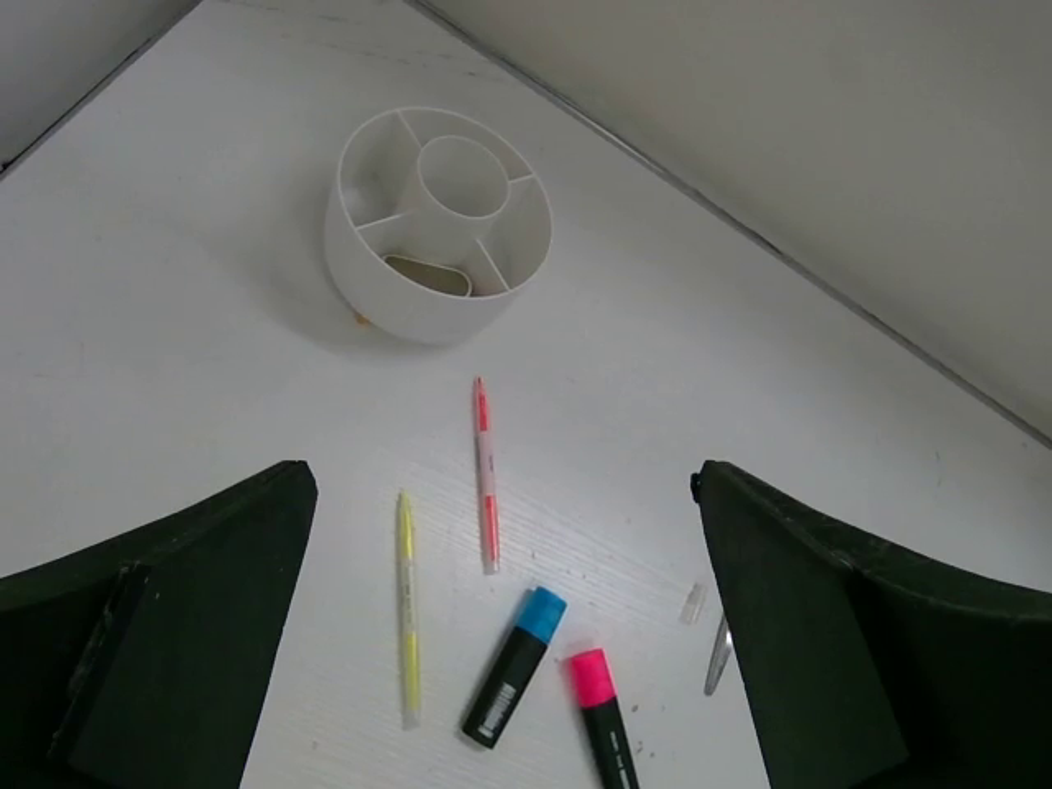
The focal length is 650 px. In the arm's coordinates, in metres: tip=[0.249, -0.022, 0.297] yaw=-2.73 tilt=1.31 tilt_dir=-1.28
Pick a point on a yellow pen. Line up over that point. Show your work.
Yellow pen: pixel (406, 551)
Going straight down, the gripper lands at: (327, 599)
Offset right in the picture ≈ 0.047 m
Offset up in the picture ≈ 0.032 m
Picture right, in the arm's axes = (cos(yaw), sin(yaw)) = (cos(-2.73), sin(-2.73)) = (-0.916, -0.400)
Picture up, in the arm's axes = (-sin(yaw), cos(yaw)) = (0.400, -0.916)
Move = offset right * picture right + offset up * picture up = 0.047 * (-0.916, -0.400) + 0.032 * (0.400, -0.916) = (-0.030, -0.048) m
Goal = tip + move = (0.249, -0.022) + (-0.030, -0.048) = (0.219, -0.070) m
Distance to move = sqrt((-0.030)^2 + (-0.048)^2) = 0.057 m
Lined up before moving (within 0.02 m)? 0.057 >= 0.02, so no
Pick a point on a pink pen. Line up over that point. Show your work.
Pink pen: pixel (487, 485)
Going straight down, the gripper lands at: (327, 599)
Offset right in the picture ≈ 0.101 m
Offset up in the picture ≈ 0.082 m
Picture right, in the arm's axes = (cos(yaw), sin(yaw)) = (cos(-2.73), sin(-2.73)) = (-0.916, -0.400)
Picture up, in the arm's axes = (-sin(yaw), cos(yaw)) = (0.400, -0.916)
Move = offset right * picture right + offset up * picture up = 0.101 * (-0.916, -0.400) + 0.082 * (0.400, -0.916) = (-0.060, -0.116) m
Goal = tip + move = (0.249, -0.022) + (-0.060, -0.116) = (0.189, -0.138) m
Distance to move = sqrt((-0.060)^2 + (-0.116)^2) = 0.131 m
Lined up before moving (within 0.02 m)? 0.131 >= 0.02, so no
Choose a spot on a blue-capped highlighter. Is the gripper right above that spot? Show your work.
Blue-capped highlighter: pixel (528, 641)
Going straight down, the gripper lands at: (327, 599)
Offset right in the picture ≈ 0.131 m
Offset up in the picture ≈ -0.023 m
Picture right, in the arm's axes = (cos(yaw), sin(yaw)) = (cos(-2.73), sin(-2.73)) = (-0.916, -0.400)
Picture up, in the arm's axes = (-sin(yaw), cos(yaw)) = (0.400, -0.916)
Move = offset right * picture right + offset up * picture up = 0.131 * (-0.916, -0.400) + (-0.023) * (0.400, -0.916) = (-0.129, -0.031) m
Goal = tip + move = (0.249, -0.022) + (-0.129, -0.031) = (0.120, -0.053) m
Distance to move = sqrt((-0.129)^2 + (-0.031)^2) = 0.133 m
Lined up (within 0.02 m)? 0.133 >= 0.02, so no
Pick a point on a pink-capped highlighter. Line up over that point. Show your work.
Pink-capped highlighter: pixel (589, 669)
Going straight down, the gripper lands at: (327, 599)
Offset right in the picture ≈ 0.176 m
Offset up in the picture ≈ -0.041 m
Picture right, in the arm's axes = (cos(yaw), sin(yaw)) = (cos(-2.73), sin(-2.73)) = (-0.916, -0.400)
Picture up, in the arm's axes = (-sin(yaw), cos(yaw)) = (0.400, -0.916)
Move = offset right * picture right + offset up * picture up = 0.176 * (-0.916, -0.400) + (-0.041) * (0.400, -0.916) = (-0.178, -0.033) m
Goal = tip + move = (0.249, -0.022) + (-0.178, -0.033) = (0.071, -0.055) m
Distance to move = sqrt((-0.178)^2 + (-0.033)^2) = 0.181 m
Lined up before moving (within 0.02 m)? 0.181 >= 0.02, so no
